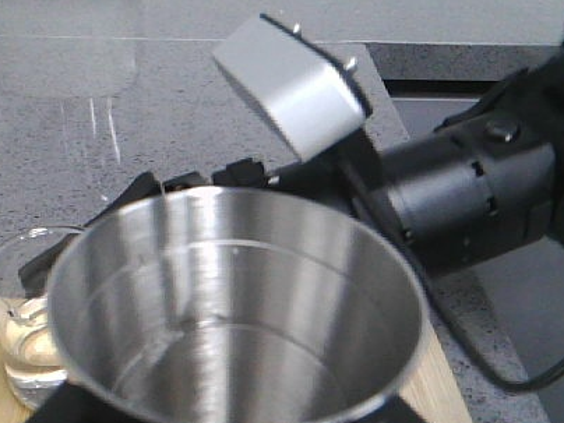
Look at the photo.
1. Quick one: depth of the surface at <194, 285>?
0.110 m.
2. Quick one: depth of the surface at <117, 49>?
0.648 m.
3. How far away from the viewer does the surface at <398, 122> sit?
0.554 m.
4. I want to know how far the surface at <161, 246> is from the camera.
0.105 m.
